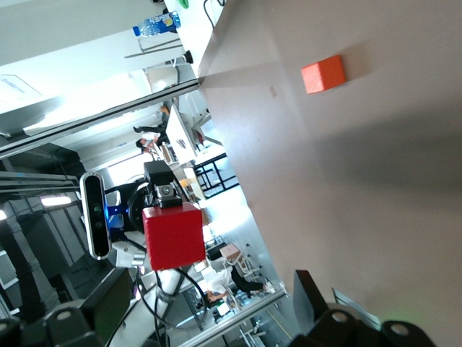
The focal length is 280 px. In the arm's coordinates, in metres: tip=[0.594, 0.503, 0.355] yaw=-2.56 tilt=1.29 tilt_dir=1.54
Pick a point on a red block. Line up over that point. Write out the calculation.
Red block: at (323, 75)
Spot straight below the gripper: right of the image
Gap right in the image: about -0.240 m
Gap up in the image: about -0.146 m
Image right, in the arm's axes = (cos(yaw), sin(yaw)) = (cos(-2.56), sin(-2.56)) = (-0.836, -0.549)
Image up, in the arm's axes = (-sin(yaw), cos(yaw)) = (0.549, -0.836)
Move = gap right * image right + gap up * image up = -0.240 * (-0.836, -0.549) + (-0.146) * (0.549, -0.836) = (0.120, 0.254) m
Goal = tip + move = (0.594, 0.503) + (0.120, 0.254) = (0.714, 0.757) m
Distance to move = sqrt(0.120^2 + 0.254^2) = 0.281 m
Already lined up (within 0.02 m)? 0.281 >= 0.02, so no
